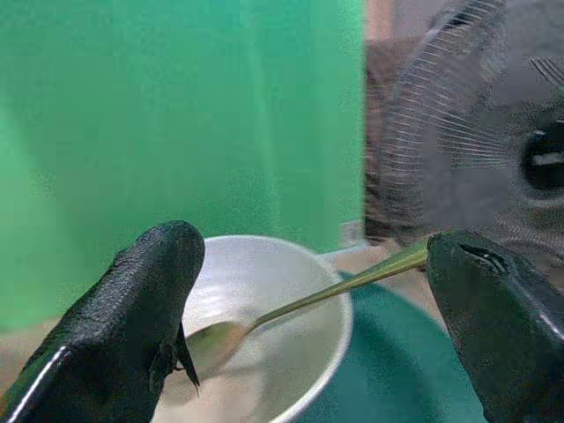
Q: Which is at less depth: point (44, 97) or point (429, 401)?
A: Point (429, 401)
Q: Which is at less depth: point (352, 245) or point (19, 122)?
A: Point (19, 122)
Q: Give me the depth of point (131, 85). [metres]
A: ~0.247 metres
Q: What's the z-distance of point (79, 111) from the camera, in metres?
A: ~0.247 metres
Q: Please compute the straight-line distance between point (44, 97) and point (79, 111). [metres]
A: ~0.022 metres
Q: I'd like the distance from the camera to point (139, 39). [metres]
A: ~0.236 metres
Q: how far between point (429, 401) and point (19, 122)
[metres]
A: ~0.305 metres
